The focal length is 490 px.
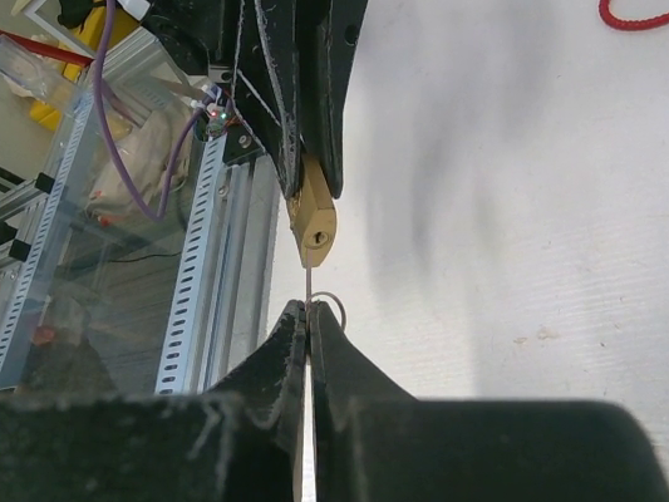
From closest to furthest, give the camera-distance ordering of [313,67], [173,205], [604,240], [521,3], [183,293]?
[313,67] < [604,240] < [521,3] < [183,293] < [173,205]

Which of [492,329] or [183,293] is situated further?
[183,293]

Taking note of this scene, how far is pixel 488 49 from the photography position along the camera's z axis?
37.7 cm

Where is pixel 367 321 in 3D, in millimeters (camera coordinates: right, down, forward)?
(22, 48, 336)

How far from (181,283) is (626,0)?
0.421 meters

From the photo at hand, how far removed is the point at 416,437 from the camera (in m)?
0.033

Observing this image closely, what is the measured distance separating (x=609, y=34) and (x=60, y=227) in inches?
28.58

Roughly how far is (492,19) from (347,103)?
0.135 meters

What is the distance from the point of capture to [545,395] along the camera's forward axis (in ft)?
0.843

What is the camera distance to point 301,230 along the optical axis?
244 mm

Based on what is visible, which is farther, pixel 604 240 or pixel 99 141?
pixel 99 141

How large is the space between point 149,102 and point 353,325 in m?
0.664

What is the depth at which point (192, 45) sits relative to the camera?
1.409 ft

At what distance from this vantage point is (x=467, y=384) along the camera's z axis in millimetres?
281

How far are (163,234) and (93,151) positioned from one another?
0.335 m

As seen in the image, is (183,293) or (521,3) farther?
(183,293)

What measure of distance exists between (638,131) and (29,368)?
69.5 cm

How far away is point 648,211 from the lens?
26.7 cm

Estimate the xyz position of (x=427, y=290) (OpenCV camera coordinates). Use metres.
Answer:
(0.060, 0.026, 0.321)

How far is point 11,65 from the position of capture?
2.544 ft

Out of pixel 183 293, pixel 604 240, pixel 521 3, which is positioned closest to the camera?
pixel 604 240

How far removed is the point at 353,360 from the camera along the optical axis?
0.096m

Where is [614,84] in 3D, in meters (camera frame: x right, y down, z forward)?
(0.173, -0.103, 0.308)
